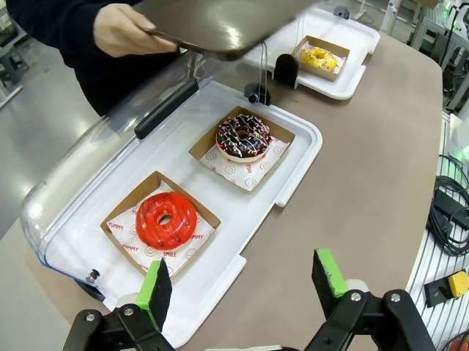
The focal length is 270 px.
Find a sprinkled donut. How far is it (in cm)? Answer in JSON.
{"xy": [243, 137], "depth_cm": 45.0}
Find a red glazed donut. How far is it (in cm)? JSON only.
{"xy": [165, 237], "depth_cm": 35.8}
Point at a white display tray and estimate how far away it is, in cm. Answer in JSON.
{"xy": [347, 33], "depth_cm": 70.9}
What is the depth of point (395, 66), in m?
0.64
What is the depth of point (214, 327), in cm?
33.1
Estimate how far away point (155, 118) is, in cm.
25.8
